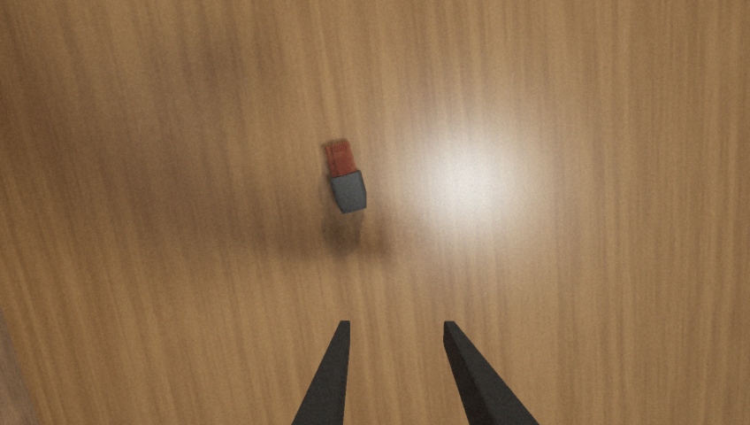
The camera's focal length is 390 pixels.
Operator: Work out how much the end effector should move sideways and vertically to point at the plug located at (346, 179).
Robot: Left 2.0 cm / up 4.8 cm.
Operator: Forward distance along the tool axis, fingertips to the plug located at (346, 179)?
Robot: 5.5 cm.
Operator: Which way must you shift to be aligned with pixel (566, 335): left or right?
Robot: Right.
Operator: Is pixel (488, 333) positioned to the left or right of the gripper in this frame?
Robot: Right.
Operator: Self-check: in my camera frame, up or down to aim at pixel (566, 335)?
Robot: Down.
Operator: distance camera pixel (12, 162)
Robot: 19.3 cm.
